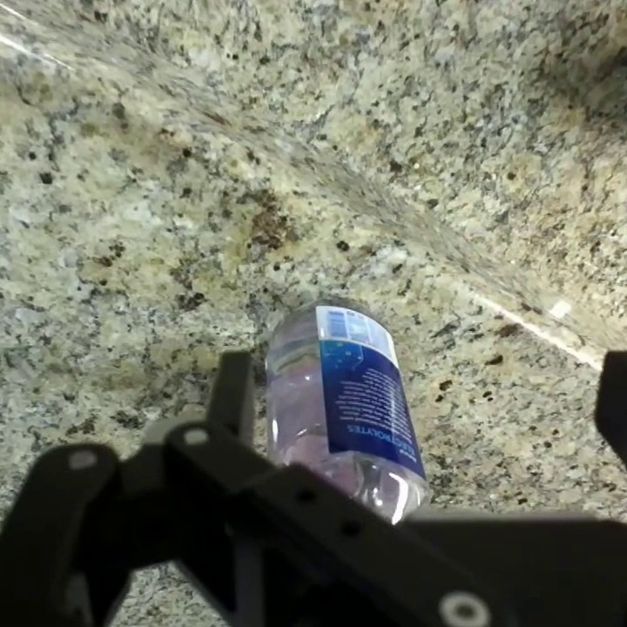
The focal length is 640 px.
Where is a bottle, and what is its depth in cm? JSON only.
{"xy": [339, 419], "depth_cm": 27.8}
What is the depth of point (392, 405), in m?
0.298
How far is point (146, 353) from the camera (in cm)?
38.1
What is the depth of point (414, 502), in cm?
27.3
